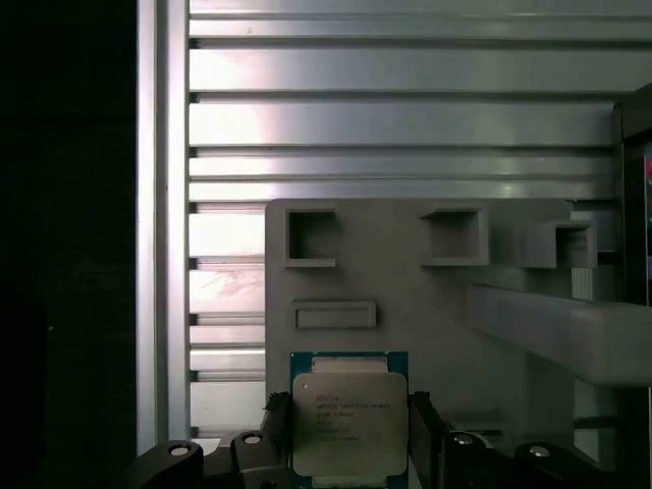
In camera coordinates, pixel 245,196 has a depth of 0.29 metres.
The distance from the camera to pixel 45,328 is 1.10 metres.
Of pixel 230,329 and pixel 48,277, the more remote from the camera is pixel 48,277.
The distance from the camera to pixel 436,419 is 0.13 metres.
